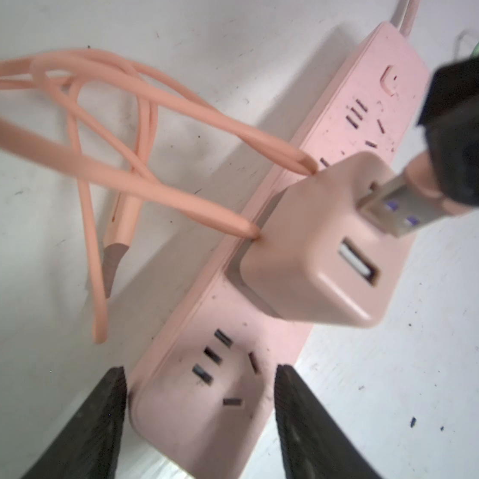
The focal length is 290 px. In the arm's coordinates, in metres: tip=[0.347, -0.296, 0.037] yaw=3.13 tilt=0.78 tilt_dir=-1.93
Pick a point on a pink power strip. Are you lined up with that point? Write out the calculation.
Pink power strip: at (200, 383)
Where the gripper would land if it went straight down: (203, 381)
Gap right in the picture ~ -0.001 m
Gap up in the picture ~ 0.000 m
Picture right, in the arm's axes = (cos(yaw), sin(yaw)) = (cos(3.13), sin(3.13)) = (-1.000, 0.012)
Picture up, in the arm's axes = (-sin(yaw), cos(yaw)) = (-0.012, -1.000)
Move = gap right * picture right + gap up * picture up = -0.001 * (-1.000, 0.012) + 0.000 * (-0.012, -1.000) = (0.001, 0.000) m
Target = tip + move = (0.347, -0.296) + (0.001, 0.000) = (0.348, -0.296) m
Distance to move = sqrt(0.001**2 + 0.000**2) = 0.001 m
Lined up (within 0.02 m)? 0.001 < 0.02, so yes
